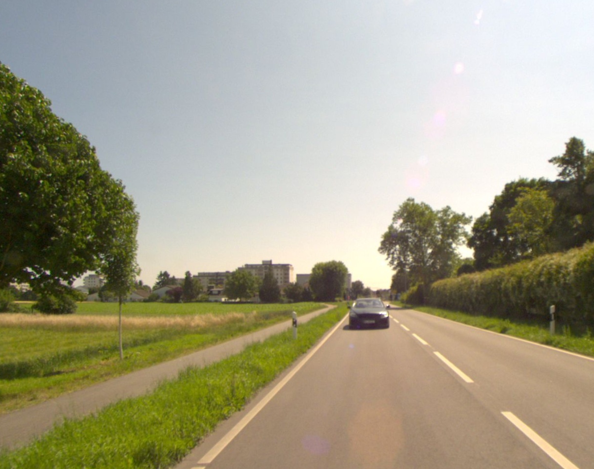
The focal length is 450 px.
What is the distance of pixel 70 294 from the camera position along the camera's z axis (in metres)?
14.6

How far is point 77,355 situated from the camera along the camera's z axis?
19.9 m

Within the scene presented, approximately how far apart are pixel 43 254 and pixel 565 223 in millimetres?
23690

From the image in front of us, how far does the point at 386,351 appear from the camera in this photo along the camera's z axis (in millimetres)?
12469

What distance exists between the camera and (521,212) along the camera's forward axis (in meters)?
31.5

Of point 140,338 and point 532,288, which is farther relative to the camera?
point 140,338

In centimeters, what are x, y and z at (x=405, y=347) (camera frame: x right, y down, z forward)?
(349, 351, 1334)

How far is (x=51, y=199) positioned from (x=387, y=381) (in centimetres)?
890

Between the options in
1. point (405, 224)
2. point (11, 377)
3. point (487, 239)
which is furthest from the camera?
point (405, 224)

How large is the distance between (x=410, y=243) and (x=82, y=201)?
163 feet

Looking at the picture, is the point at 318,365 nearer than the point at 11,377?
Yes

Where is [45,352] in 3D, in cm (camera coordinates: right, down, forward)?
(-1011, 503, 1996)

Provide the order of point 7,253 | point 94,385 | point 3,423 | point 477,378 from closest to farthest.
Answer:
point 477,378 < point 3,423 < point 7,253 < point 94,385

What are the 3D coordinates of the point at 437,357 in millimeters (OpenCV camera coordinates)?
(3678, 3155, 10822)

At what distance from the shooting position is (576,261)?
14697 millimetres

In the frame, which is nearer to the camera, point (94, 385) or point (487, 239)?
point (94, 385)

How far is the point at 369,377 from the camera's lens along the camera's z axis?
851 cm

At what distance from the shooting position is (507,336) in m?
15.6

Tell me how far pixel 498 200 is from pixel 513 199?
1.32 m

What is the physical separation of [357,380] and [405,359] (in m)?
2.78

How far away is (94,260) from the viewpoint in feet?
44.7

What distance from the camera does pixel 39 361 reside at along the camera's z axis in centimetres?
1787

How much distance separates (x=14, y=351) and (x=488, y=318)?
2377 cm
